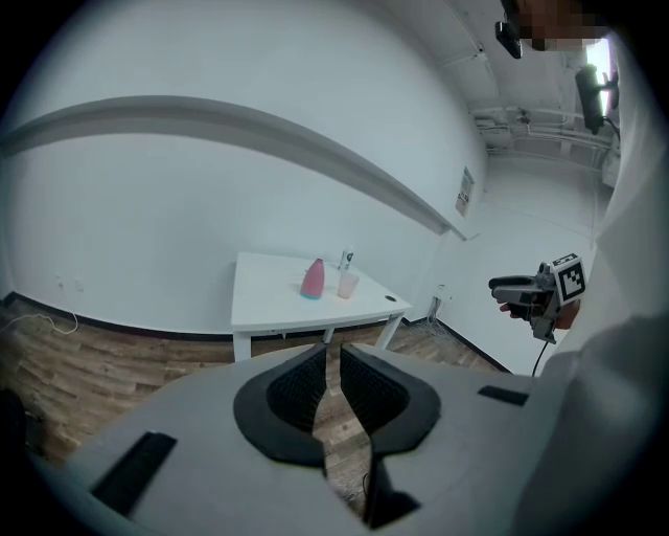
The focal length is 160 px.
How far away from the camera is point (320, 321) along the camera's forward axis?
482mm

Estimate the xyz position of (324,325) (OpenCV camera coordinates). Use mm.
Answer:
(-36, 185, 499)

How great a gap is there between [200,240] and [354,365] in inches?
41.27

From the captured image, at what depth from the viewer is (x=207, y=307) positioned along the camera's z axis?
2.893ft

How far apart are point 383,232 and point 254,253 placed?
1030 mm

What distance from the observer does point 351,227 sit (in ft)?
3.827

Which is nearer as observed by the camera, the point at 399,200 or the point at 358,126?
the point at 358,126

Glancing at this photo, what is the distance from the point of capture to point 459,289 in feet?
7.081

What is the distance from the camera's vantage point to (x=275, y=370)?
0.241ft

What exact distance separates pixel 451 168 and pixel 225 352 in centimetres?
264.2

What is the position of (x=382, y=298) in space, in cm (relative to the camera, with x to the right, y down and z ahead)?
(23.7, 15.3, 77.6)

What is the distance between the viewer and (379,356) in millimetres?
85

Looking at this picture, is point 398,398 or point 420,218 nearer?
point 398,398

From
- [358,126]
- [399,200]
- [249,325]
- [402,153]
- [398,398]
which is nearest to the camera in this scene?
[398,398]

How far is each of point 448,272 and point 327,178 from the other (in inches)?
94.43

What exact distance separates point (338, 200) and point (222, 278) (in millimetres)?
926

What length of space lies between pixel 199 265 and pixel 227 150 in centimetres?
68.1

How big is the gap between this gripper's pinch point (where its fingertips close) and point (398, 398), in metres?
0.059

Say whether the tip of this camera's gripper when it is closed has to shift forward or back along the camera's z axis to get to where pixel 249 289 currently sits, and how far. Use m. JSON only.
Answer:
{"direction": "forward", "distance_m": 0.397}

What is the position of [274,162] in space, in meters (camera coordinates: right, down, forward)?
(-0.350, -0.609, 0.771)

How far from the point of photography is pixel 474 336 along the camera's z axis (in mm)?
1881

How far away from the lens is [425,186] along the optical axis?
1.188 meters

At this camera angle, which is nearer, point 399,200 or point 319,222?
point 319,222

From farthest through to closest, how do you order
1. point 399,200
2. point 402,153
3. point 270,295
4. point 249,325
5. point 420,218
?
point 420,218, point 399,200, point 402,153, point 270,295, point 249,325

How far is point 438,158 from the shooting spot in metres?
1.144

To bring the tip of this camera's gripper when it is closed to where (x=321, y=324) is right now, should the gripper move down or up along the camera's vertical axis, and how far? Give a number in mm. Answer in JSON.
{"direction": "down", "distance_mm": 125}

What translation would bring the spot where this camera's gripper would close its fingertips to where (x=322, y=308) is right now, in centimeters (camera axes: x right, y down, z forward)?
(-5.4, 8.6, 43.3)
